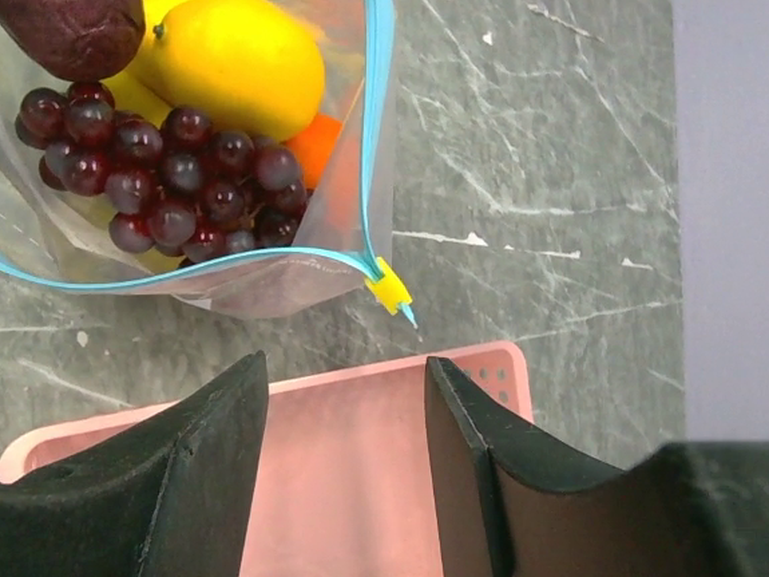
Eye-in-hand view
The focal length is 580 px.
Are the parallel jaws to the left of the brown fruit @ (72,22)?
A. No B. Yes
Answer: A. No
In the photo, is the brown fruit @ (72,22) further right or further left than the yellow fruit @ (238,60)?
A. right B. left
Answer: B. left
